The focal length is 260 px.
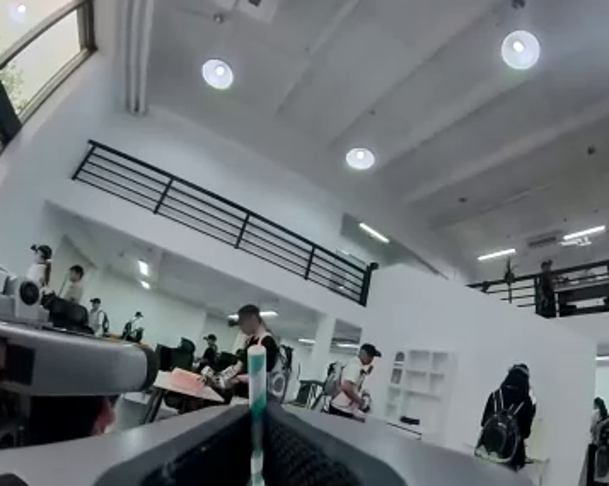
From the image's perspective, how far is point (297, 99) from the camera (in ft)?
16.40

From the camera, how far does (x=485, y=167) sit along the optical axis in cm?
522.6

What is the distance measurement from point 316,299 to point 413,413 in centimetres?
253.3

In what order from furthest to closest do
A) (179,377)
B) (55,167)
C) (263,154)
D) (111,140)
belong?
1. (263,154)
2. (111,140)
3. (55,167)
4. (179,377)

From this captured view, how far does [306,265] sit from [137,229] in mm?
3158

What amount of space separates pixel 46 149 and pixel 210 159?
8.986 feet

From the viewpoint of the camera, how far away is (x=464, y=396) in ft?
9.53

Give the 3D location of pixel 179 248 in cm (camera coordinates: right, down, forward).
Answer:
(-192.3, 4.8, 368.4)

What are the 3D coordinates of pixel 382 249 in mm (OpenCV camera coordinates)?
(2291, 173, 7507)

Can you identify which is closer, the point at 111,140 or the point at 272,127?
the point at 111,140

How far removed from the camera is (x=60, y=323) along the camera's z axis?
1.29 metres

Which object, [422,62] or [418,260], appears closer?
[422,62]

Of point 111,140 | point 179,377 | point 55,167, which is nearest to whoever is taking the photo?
point 179,377

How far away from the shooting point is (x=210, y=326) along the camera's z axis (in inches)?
287.61

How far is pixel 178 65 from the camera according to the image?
4183 mm

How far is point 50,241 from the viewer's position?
3.04m

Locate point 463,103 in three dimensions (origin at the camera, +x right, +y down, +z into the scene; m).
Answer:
(2.983, -2.617, 4.310)

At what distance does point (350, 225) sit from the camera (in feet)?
23.02

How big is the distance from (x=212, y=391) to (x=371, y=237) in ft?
20.47

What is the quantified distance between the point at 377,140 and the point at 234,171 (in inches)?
125.42

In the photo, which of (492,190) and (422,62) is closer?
(422,62)

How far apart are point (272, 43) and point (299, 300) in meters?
4.54

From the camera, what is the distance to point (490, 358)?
9.542 ft
